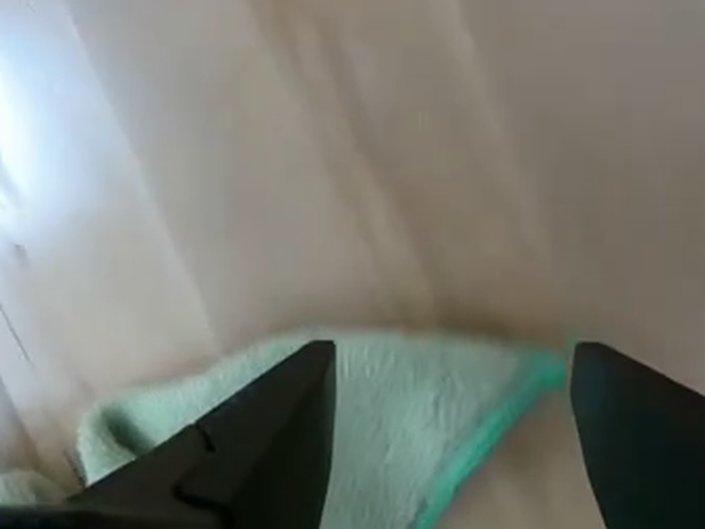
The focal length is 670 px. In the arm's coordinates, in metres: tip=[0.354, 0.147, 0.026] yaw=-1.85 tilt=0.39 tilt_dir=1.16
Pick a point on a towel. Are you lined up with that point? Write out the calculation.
Towel: at (434, 391)
Spot straight below the gripper: (518, 303)
Gap right in the picture ~ -0.016 m
Gap up in the picture ~ -0.020 m
Picture right, in the arm's axes = (cos(yaw), sin(yaw)) = (cos(-1.85), sin(-1.85)) = (-0.276, -0.961)
Picture up, in the arm's axes = (-sin(yaw), cos(yaw)) = (0.961, -0.276)
Move = gap right * picture right + gap up * picture up = -0.016 * (-0.276, -0.961) + (-0.020) * (0.961, -0.276) = (-0.015, 0.021) m
New position = tip + move = (0.354, 0.147) + (-0.015, 0.021) = (0.339, 0.168) m
Distance to move = sqrt((-0.015)**2 + 0.021**2) = 0.026 m
Lined up (within 0.02 m)? 0.026 >= 0.02, so no
